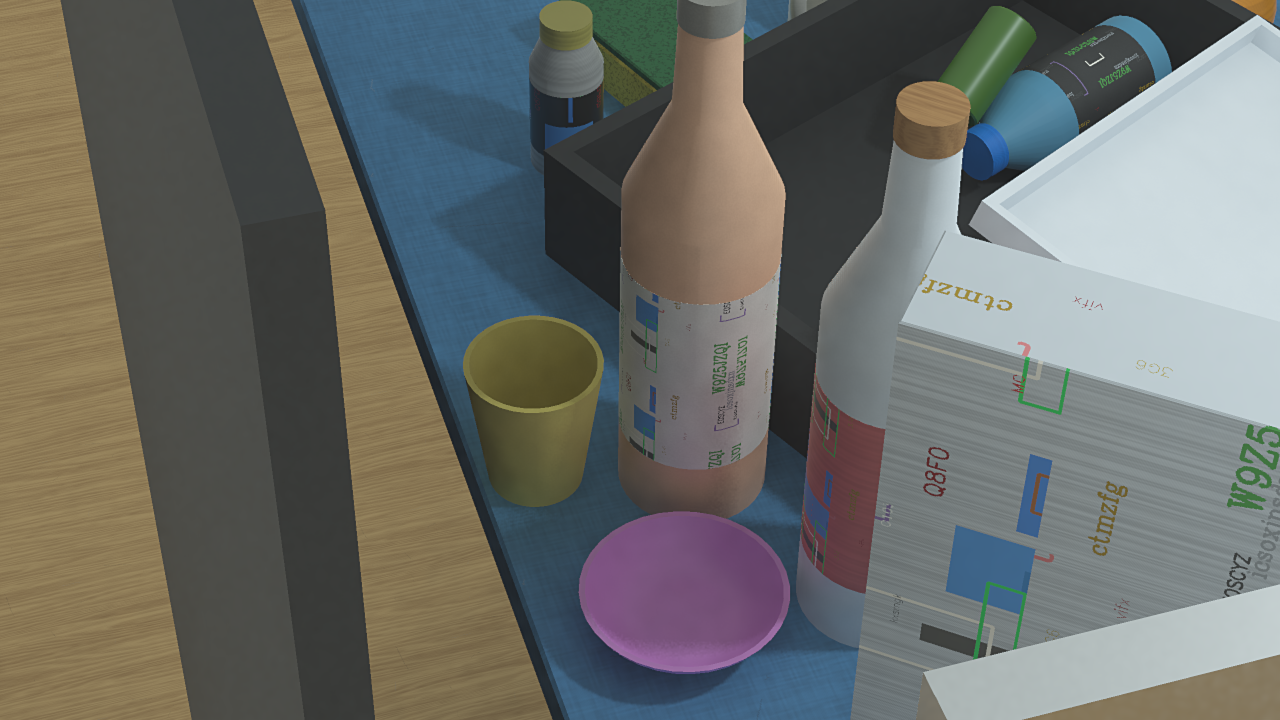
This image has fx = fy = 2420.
| the cylinder at (989, 58) z distance from camera (centimeters) | 138 |
| depth reading for the bowl at (684, 592) (centimeters) | 118 |
| depth of the spot at pixel (535, 520) (centimeters) | 122 |
| closer to viewer the bottle at (563, 77) vs the spot at pixel (79, 353) | bottle at (563, 77) |
| the spot at pixel (588, 242) distance from lens (centimeters) | 132 |
